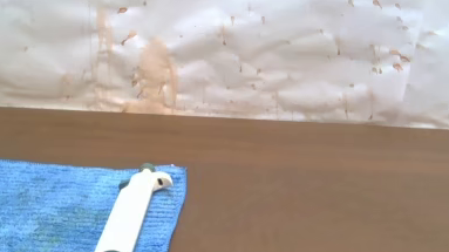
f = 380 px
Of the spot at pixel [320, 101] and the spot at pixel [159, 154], the spot at pixel [159, 154] is lower.
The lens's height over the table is 24.8 centimetres.
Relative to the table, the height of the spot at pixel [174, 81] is 5.3 centimetres.
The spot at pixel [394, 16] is 16.3 centimetres above the table.
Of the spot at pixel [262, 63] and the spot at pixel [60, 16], the spot at pixel [60, 16] is higher.
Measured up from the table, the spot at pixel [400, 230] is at 0.0 centimetres.
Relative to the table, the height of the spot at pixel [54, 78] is 4.9 centimetres.
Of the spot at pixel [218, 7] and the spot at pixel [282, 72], the spot at pixel [282, 72] is lower.
